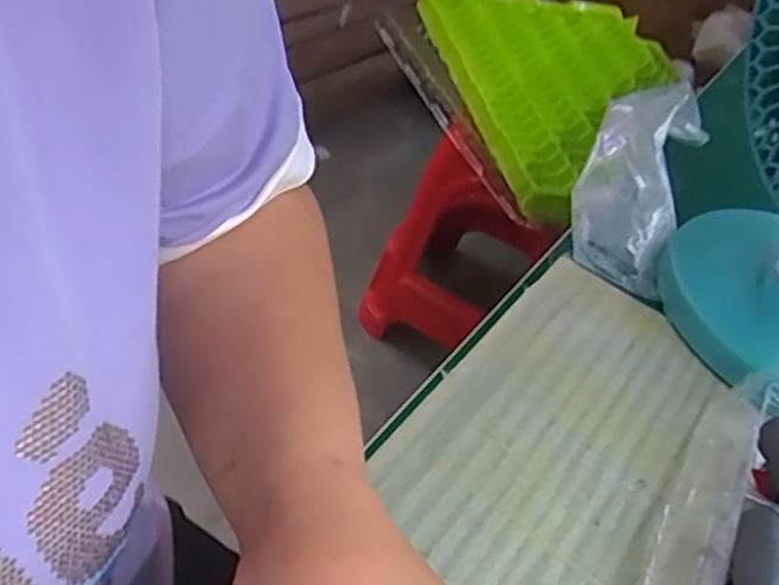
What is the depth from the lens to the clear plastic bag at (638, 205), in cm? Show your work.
Edge pixels: (680, 81), (616, 286)
Actual size across the line of sight ≈ 15.7 cm
Size in pixels = √((680 − 616)² + (286 − 81)²) = 215 px
Focal length ≈ 730 px
Distance from the camera = focal length × actual size ÷ size in pixels = 730 × 15.7 ÷ 215 = 53.3 cm
